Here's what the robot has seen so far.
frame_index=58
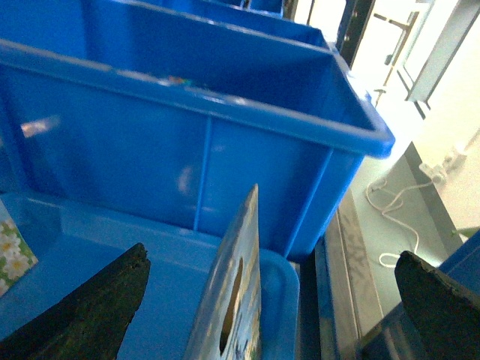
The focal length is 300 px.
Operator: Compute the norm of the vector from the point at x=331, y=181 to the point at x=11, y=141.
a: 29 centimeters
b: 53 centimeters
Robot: a
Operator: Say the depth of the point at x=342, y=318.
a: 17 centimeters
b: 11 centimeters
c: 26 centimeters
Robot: c
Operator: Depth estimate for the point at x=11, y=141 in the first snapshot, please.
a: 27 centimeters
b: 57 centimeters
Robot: a
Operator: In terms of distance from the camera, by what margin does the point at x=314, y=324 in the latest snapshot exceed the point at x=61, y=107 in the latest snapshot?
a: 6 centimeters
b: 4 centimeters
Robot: a
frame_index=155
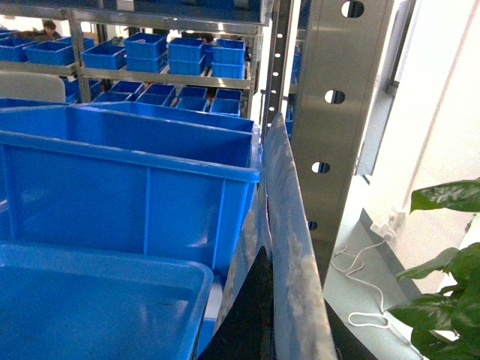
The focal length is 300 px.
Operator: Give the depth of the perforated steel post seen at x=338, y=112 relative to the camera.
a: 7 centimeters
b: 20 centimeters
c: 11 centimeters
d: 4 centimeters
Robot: b
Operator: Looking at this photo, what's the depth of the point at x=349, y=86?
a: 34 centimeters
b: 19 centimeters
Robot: b
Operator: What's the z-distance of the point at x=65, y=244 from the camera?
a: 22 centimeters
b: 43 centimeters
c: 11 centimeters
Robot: b
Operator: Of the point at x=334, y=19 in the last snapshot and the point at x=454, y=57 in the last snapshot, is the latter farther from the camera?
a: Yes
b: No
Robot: a
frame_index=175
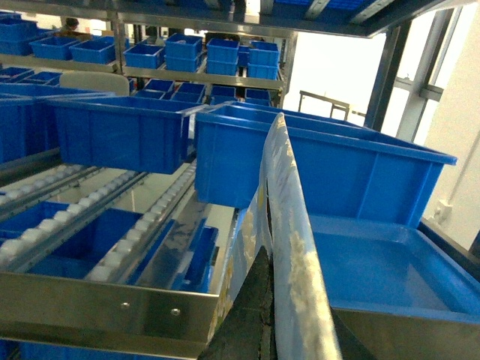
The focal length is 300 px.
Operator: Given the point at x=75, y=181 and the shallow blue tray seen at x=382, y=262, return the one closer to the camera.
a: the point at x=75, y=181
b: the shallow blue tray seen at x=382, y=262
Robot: b
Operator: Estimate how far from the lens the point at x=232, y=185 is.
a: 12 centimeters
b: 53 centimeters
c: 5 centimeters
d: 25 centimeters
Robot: b
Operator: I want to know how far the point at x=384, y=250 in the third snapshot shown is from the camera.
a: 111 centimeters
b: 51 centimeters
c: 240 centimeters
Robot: b
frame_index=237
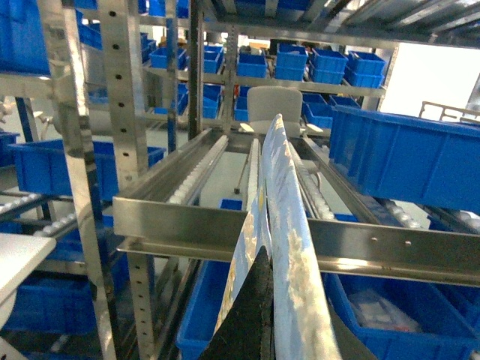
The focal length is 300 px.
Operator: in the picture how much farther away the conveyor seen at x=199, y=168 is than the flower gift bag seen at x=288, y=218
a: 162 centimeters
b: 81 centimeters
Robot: b
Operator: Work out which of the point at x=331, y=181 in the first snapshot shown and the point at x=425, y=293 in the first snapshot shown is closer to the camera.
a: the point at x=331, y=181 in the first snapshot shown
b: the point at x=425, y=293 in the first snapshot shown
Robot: b
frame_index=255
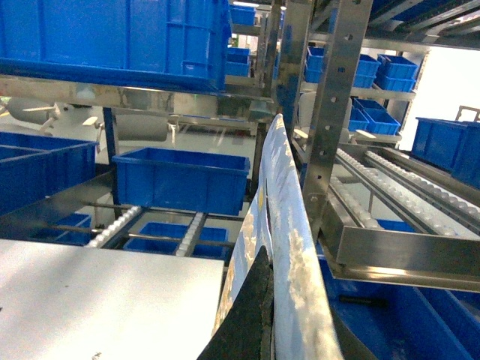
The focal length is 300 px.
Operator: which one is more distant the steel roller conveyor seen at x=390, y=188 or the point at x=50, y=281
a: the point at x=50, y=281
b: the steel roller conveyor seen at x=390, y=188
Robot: b
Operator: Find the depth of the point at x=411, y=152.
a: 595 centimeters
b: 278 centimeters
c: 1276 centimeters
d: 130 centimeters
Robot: d
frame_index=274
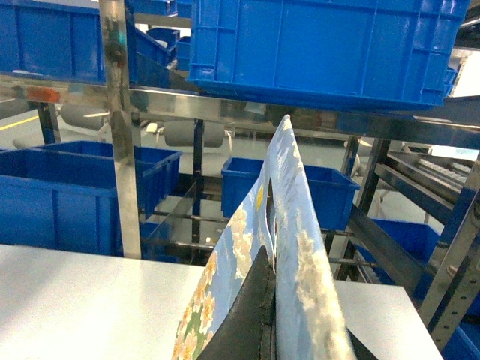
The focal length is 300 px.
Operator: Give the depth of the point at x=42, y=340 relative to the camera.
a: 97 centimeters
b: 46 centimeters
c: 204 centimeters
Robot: b
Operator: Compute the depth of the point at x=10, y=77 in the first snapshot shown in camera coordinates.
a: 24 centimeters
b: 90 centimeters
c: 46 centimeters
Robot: a
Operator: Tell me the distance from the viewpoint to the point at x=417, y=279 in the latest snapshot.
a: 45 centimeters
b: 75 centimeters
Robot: b
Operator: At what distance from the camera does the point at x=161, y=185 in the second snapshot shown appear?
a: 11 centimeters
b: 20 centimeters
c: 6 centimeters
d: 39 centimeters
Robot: d
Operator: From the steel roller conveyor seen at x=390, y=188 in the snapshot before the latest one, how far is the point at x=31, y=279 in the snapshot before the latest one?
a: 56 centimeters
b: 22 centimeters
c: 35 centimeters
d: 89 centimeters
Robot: d
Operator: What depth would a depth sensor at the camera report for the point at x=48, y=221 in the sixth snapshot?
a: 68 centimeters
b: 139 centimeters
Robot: a
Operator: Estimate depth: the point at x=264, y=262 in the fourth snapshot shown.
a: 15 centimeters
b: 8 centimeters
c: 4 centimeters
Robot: b
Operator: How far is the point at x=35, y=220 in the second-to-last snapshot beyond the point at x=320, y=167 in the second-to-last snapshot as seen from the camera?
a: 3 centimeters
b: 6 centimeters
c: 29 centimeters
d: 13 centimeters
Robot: c
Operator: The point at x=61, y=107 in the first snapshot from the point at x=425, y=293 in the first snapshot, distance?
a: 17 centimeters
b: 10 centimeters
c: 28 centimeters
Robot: c
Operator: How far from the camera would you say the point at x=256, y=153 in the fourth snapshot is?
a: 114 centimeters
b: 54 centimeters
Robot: a
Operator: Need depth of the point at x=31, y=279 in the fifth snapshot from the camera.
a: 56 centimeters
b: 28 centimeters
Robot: a
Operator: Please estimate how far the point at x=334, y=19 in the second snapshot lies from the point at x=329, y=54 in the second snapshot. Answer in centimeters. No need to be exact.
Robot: 2 centimeters
